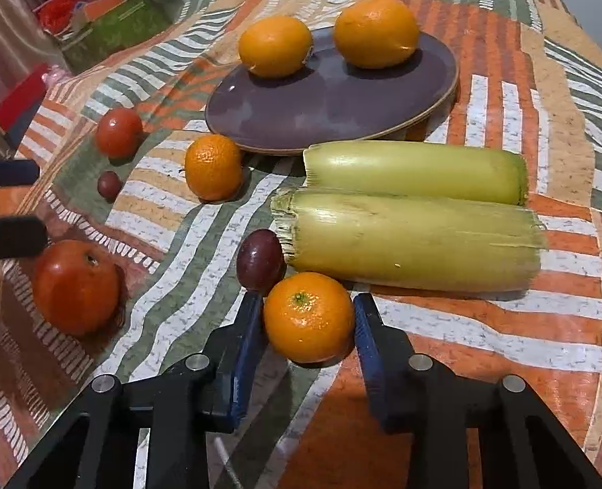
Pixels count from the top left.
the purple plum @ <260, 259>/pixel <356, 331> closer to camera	pixel <356, 331>
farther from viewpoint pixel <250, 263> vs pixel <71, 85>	pixel <71, 85>
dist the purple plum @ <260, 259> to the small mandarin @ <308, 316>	0.04 meters
